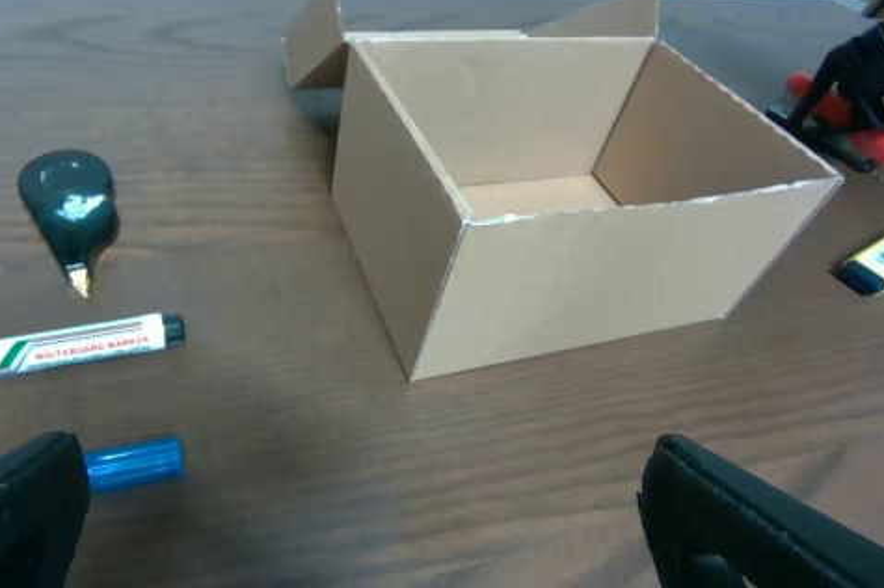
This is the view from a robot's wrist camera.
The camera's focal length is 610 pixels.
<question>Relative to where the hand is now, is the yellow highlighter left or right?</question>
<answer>My answer: right.</answer>
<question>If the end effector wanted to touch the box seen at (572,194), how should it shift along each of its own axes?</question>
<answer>Go 14.0 cm right, 6.8 cm down and 30.5 cm forward.</answer>
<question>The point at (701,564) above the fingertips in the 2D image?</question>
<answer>No.</answer>
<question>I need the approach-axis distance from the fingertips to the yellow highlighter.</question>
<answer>Around 24.7 cm to go.</answer>
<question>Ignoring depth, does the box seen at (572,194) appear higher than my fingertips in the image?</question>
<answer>Yes.</answer>
